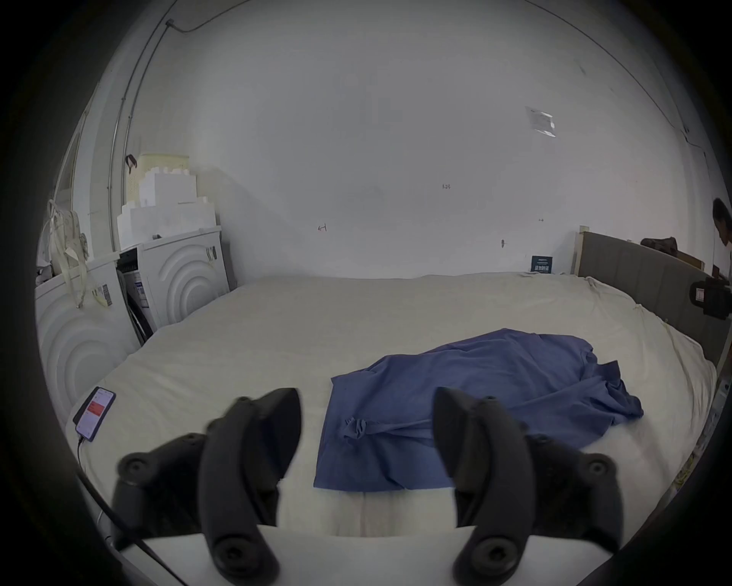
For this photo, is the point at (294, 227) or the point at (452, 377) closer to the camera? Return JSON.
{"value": "point at (452, 377)"}

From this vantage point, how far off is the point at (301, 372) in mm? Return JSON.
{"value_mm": 418}

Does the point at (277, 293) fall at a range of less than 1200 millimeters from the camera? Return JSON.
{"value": true}

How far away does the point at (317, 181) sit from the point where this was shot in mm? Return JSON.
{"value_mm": 1009}

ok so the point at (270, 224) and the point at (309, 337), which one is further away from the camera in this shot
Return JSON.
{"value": "point at (270, 224)"}

